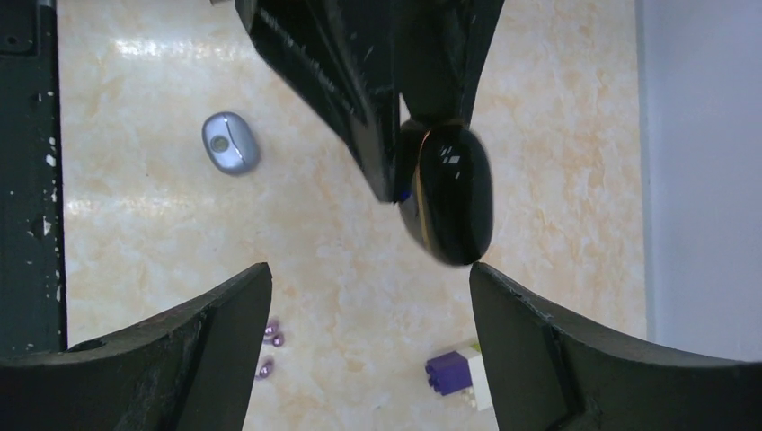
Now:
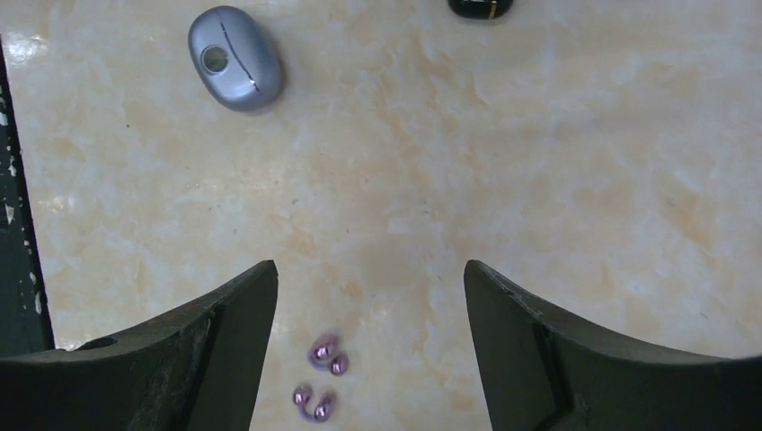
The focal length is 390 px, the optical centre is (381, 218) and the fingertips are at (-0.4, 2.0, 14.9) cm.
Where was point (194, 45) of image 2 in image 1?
[206, 133]
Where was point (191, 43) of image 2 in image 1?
[204, 131]
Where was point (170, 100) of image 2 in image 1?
[179, 161]
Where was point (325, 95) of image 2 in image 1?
[283, 169]
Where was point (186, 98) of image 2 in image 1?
[191, 161]
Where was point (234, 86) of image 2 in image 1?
[230, 160]
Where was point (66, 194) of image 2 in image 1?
[93, 217]
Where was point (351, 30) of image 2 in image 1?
[303, 131]
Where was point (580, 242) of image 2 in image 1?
[430, 268]
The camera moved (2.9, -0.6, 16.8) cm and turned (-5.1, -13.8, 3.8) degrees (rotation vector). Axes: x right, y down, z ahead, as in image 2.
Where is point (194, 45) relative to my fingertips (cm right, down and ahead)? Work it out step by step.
Match in image 1: (206, 133)
Lens distortion: small
Corrected for the turn = (206, 133) rotated by (5.1, 13.8, -3.8) degrees = (301, 112)
Disparity in x = 301 - 194 = 107 px
Pixels from centre = 301 - 381 = -80 px
Depth = (focal length * move right - pixels from centre * move ahead) / disparity = (390 * 2.9 - (-80) * 16.8) / 107 = (1131 - (-1344)) / 107 = 2475 / 107 = 23.1 cm
Right of the camera ~ -11.2 cm
Down from the camera ~ -10.4 cm
Offset = (right, down, depth) - fingertips = (-11.2, -10.4, 23.1) - (-0.4, 2.0, 14.9) = (-10.8, -12.4, 8.2) cm
Between the fingers? no
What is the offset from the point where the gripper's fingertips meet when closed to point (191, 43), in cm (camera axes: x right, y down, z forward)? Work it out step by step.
Match in image 1: (204, 131)
Lens distortion: small
Corrected for the turn = (204, 131) rotated by (5.1, 13.8, -3.8) degrees = (299, 110)
Disparity in x = 299 - 191 = 108 px
Pixels from centre = 299 - 381 = -82 px
Depth = (focal length * move right - pixels from centre * move ahead) / disparity = (390 * 2.9 - (-82) * 16.8) / 108 = (1131 - (-1377.6)) / 108 = 2508.6 / 108 = 23.2 cm
Right of the camera = (x - centre x) * depth / focal length = (191 - 381) * 23.2 / 390 = -11.3 cm
Down from the camera = (y - centre y) * depth / focal length = (43 - 218) * 23.2 / 390 = -10.4 cm
Offset = (right, down, depth) - fingertips = (-11.3, -10.4, 23.2) - (-0.4, 2.0, 14.9) = (-10.9, -12.4, 8.3) cm
Between the fingers? no
